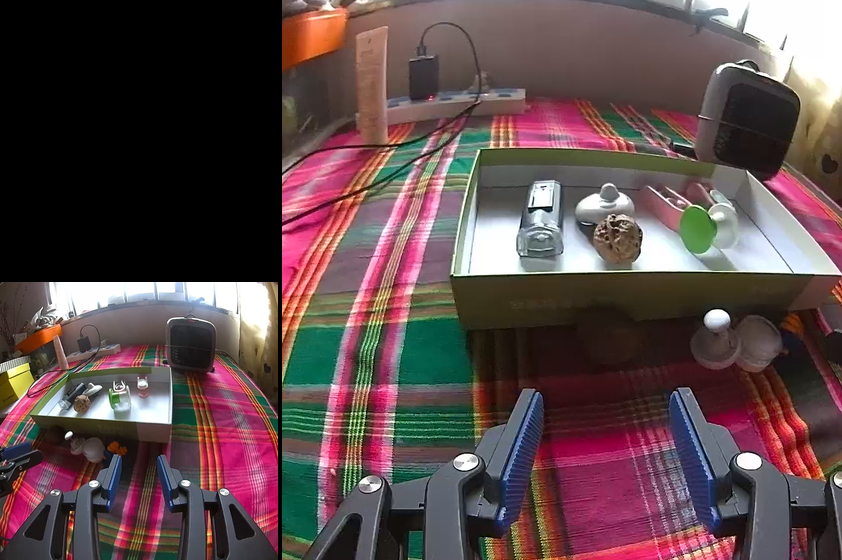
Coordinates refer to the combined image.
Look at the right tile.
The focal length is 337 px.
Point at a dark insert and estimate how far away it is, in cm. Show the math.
Location: (542, 222)
Edges: (521, 219), (561, 217)
Size in the image = sqrt((561 - 521)**2 + (219 - 217)**2) = 40 px
Physical size ~ 2.4 cm
Depth = focal length * physical size / size in the image = 337 * 2.4 / 40 = 20.2 cm
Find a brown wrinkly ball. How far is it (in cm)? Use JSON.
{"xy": [618, 239], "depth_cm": 18.5}
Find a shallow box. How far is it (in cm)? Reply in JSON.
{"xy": [633, 295], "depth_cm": 15.8}
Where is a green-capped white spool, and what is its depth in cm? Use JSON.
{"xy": [707, 224], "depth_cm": 20.8}
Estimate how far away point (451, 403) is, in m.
0.130
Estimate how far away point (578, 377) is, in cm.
15.0
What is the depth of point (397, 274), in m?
0.171
